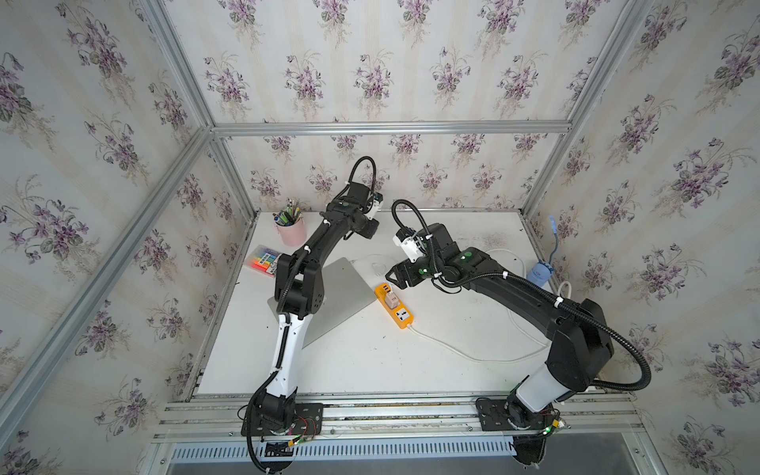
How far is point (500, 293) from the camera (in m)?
0.536
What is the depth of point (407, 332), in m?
0.890
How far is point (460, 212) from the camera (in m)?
1.247
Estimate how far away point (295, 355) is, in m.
0.632
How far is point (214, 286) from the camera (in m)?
0.959
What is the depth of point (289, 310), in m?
0.636
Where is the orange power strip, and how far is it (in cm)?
(401, 316), 89.3 cm
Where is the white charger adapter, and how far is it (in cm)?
(392, 299), 87.6 cm
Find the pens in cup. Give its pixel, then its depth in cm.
(292, 215), 105.0 cm
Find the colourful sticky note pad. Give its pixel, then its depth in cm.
(261, 258), 104.6 cm
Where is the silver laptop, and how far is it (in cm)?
(342, 281), 100.8 cm
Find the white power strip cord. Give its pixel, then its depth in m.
(418, 332), 0.888 m
